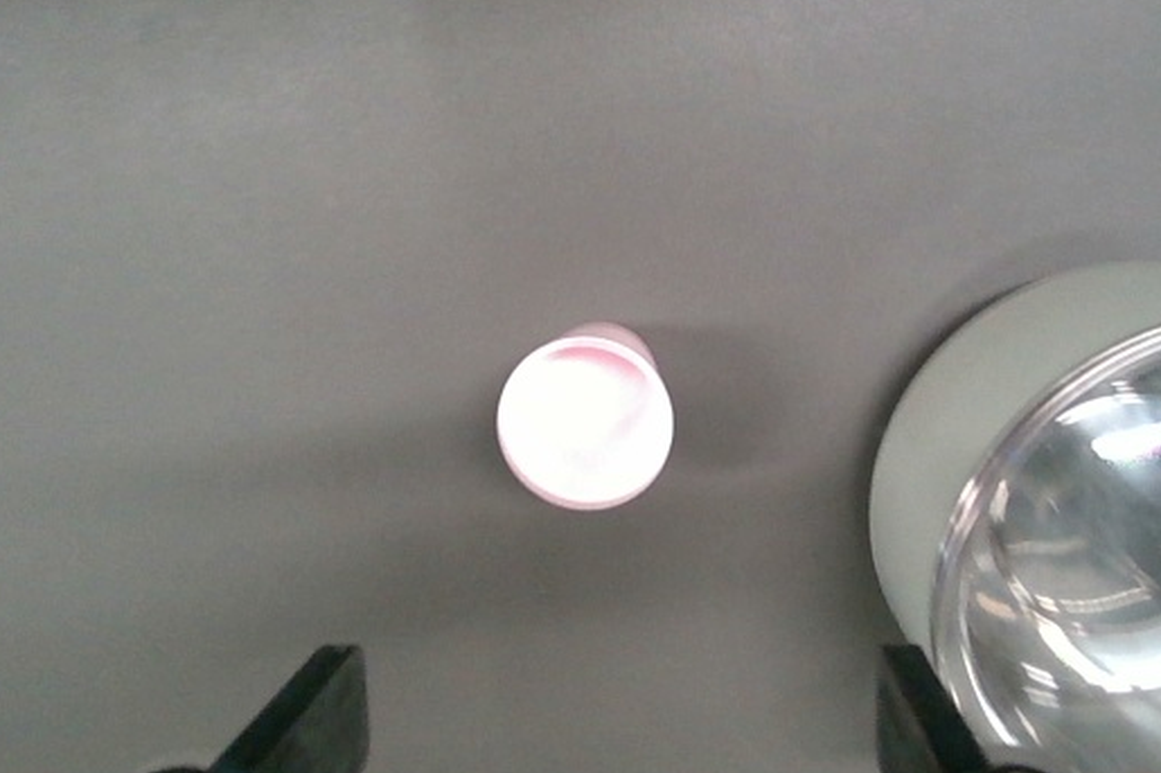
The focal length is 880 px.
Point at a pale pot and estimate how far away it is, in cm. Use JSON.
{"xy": [950, 433], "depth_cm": 38.0}
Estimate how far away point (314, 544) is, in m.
0.483
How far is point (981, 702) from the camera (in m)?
0.365
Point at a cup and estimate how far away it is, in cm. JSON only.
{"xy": [585, 420], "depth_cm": 40.5}
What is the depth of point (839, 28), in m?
0.422
